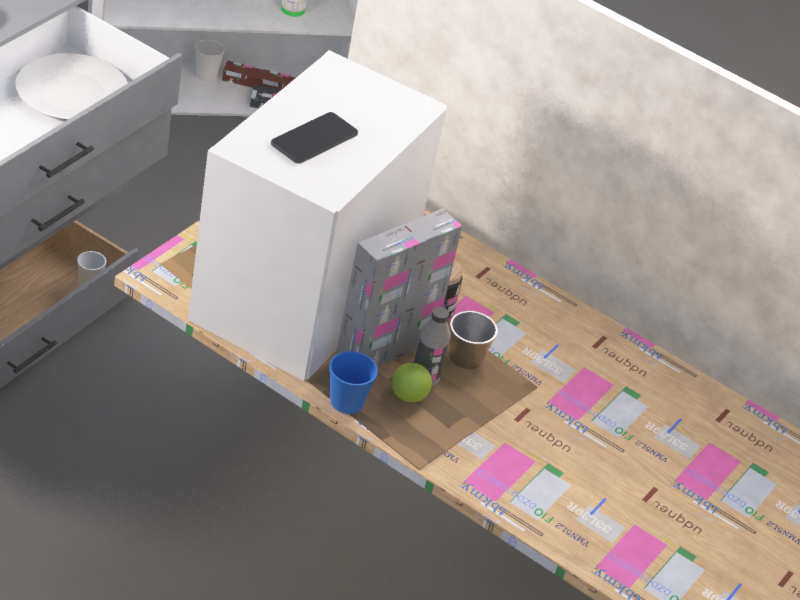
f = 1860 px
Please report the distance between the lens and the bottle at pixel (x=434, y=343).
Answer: 3.37 m
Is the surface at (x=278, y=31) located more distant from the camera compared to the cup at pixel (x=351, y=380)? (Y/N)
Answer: Y
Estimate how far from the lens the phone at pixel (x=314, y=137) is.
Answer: 3.27 m
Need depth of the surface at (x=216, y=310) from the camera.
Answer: 3.42 m
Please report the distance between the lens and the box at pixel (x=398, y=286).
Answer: 3.34 m
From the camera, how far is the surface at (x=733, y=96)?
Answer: 3.37 m
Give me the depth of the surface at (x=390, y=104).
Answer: 3.40 m
